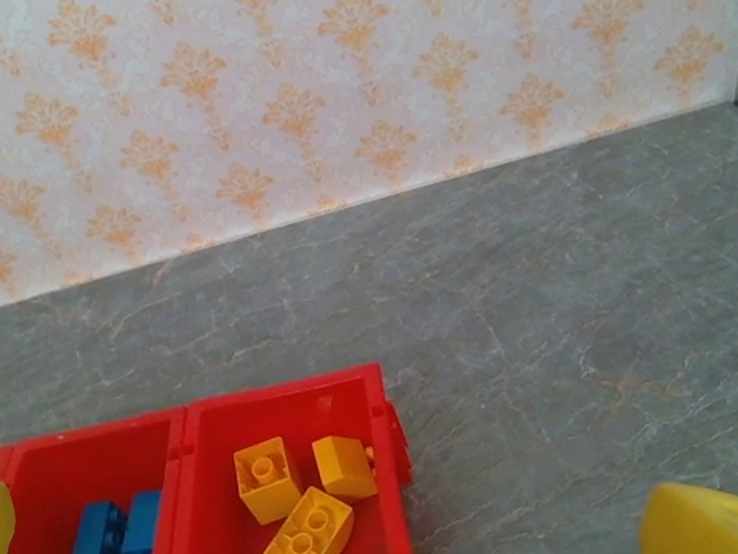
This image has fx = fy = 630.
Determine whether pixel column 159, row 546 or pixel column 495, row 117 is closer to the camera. pixel column 159, row 546
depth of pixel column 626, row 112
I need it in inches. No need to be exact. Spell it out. twenty-four inches
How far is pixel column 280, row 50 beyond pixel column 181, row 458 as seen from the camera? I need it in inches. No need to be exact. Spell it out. seven inches
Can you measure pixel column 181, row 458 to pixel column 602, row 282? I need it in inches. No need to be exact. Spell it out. thirteen inches
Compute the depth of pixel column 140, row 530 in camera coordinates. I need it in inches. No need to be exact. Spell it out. fifteen inches
